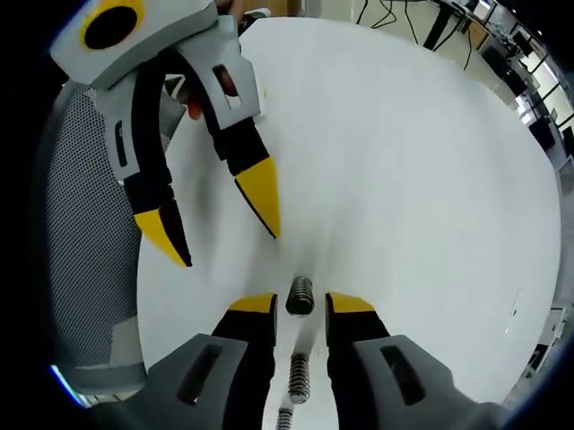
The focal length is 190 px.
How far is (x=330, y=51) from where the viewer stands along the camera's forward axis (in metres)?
0.197

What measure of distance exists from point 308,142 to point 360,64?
15.8cm

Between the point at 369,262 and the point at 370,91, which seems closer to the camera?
the point at 369,262

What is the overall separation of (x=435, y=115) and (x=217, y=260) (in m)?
0.305

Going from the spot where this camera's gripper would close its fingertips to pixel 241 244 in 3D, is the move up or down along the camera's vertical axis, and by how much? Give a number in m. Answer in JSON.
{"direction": "up", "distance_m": 0.035}

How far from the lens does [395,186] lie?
0.523ft

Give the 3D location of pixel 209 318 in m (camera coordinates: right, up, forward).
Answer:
(-0.080, -0.100, 0.145)

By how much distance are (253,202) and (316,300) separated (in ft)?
0.323

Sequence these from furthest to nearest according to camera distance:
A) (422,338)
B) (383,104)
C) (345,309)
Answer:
(383,104), (422,338), (345,309)

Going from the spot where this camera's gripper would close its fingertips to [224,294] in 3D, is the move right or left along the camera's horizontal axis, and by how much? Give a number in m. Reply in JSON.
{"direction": "left", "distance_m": 0.066}

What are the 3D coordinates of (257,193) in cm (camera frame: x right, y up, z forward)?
(-1.9, 1.0, 10.0)

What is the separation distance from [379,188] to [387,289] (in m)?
0.091

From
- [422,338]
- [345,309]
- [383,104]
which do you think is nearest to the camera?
[345,309]

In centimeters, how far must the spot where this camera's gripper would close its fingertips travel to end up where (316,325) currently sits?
4.1

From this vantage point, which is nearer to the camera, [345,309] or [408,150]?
[345,309]

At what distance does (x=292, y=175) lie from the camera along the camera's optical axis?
165 millimetres

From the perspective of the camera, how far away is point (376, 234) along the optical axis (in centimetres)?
15.3

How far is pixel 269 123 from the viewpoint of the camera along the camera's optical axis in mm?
177

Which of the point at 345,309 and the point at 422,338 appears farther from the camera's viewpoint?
the point at 422,338

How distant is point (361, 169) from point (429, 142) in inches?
3.95

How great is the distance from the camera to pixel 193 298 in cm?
14.9

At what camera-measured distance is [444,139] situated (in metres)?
0.167

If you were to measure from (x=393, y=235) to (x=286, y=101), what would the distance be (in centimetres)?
17.2

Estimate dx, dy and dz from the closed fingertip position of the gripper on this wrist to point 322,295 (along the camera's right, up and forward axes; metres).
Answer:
(0.019, -0.007, 0.020)

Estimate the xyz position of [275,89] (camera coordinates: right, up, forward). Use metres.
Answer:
(-0.022, 0.142, 0.186)

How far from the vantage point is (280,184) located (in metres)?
0.164

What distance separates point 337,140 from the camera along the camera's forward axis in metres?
0.170
